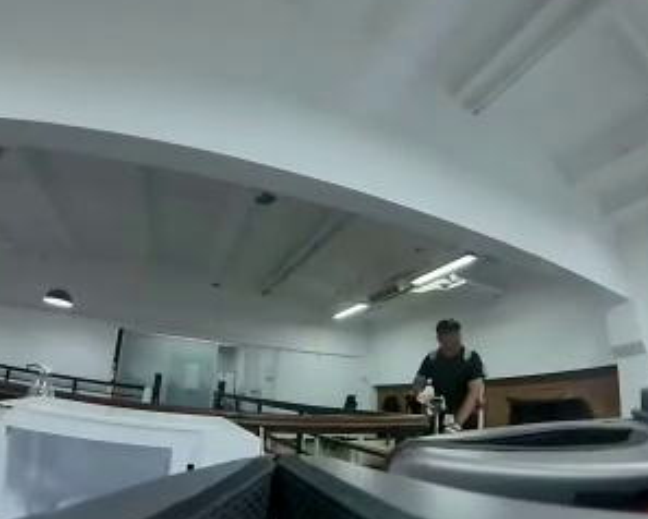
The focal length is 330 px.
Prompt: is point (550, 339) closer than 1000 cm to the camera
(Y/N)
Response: Y.

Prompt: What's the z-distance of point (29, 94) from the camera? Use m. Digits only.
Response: 1.172

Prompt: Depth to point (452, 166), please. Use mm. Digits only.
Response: 2326

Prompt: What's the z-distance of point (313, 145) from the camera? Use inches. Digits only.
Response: 70.6

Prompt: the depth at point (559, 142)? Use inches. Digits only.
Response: 120.8

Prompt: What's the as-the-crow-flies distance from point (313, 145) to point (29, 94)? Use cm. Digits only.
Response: 151.8

